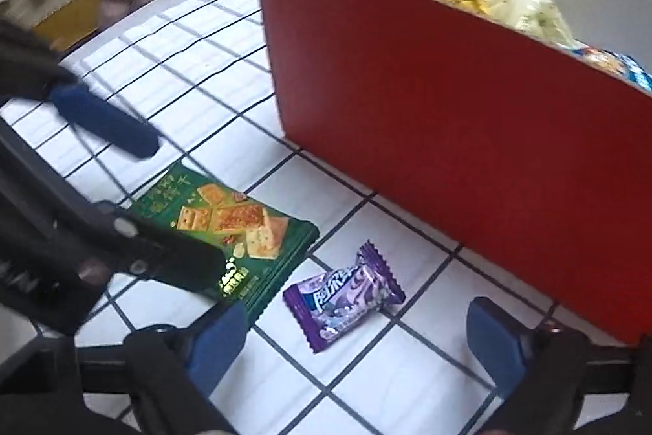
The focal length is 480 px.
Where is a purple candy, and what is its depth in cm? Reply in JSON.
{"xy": [330, 302], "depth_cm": 17.7}
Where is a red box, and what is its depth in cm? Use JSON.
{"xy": [600, 191], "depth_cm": 12.7}
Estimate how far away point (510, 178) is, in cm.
15.2
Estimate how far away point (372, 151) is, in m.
0.201
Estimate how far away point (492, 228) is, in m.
0.178
